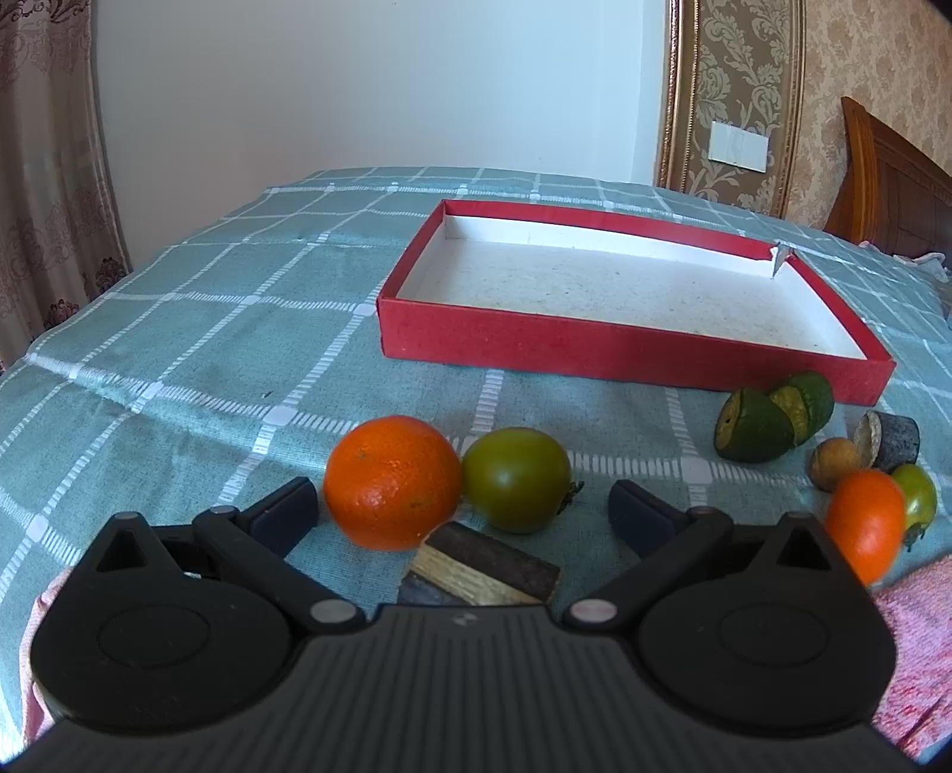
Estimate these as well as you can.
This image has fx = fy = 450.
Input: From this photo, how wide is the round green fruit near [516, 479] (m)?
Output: 0.03 m.
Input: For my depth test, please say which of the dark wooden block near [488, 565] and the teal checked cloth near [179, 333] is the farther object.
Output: The teal checked cloth.
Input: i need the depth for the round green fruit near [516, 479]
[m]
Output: 0.13 m.
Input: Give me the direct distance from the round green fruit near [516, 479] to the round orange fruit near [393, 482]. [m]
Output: 0.04 m.
